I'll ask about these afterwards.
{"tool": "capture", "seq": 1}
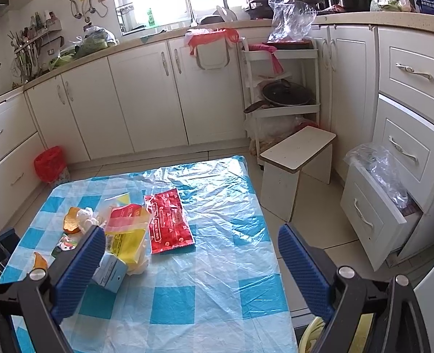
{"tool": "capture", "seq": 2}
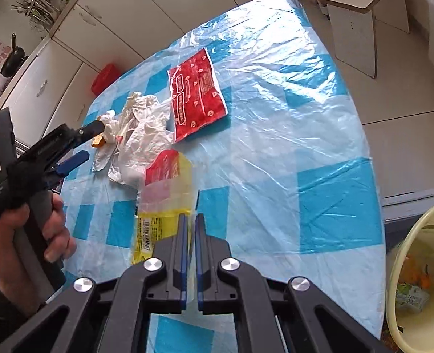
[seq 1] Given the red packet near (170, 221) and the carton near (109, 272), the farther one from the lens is the red packet.
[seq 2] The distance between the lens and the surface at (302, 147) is 0.155 meters.
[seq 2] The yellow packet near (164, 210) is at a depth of 0.147 meters.
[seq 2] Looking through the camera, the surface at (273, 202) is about 0.153 meters away.
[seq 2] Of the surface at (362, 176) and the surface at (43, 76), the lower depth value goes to the surface at (362, 176).
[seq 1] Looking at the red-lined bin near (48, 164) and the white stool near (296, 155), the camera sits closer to the white stool.
